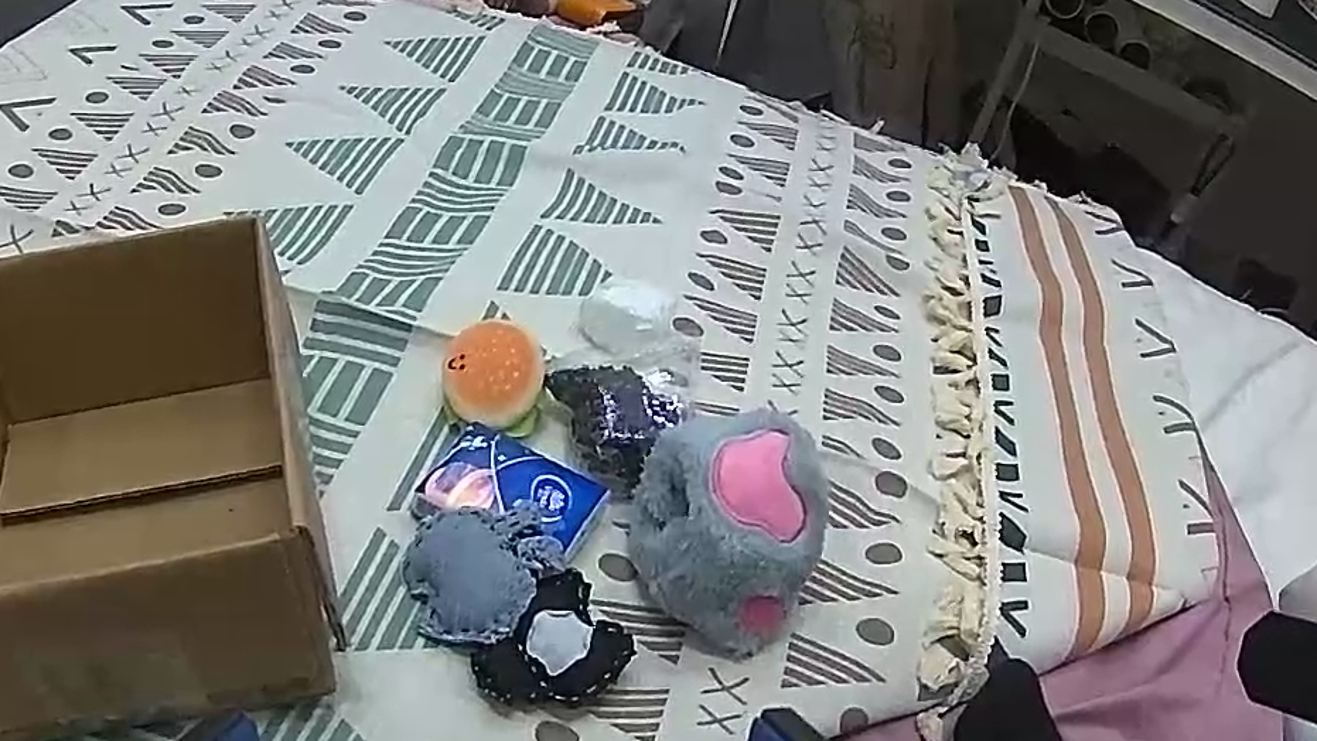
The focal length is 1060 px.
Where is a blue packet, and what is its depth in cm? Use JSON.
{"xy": [512, 494], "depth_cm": 47.2}
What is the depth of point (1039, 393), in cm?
60.4
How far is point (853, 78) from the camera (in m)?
1.084
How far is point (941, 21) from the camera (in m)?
1.006
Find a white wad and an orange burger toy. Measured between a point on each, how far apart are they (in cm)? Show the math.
White wad: at (625, 310), depth ≈ 55.4 cm
Orange burger toy: at (494, 369), depth ≈ 50.8 cm
Gap across the image ≈ 7.8 cm
Depth gap = 55.4 − 50.8 = 4.6 cm
Straight-line distance = √(gap across the image² + depth gap²) = √(7.8² + 4.6²) = 9.1 cm
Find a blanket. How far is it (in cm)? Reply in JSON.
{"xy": [463, 140], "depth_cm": 70.8}
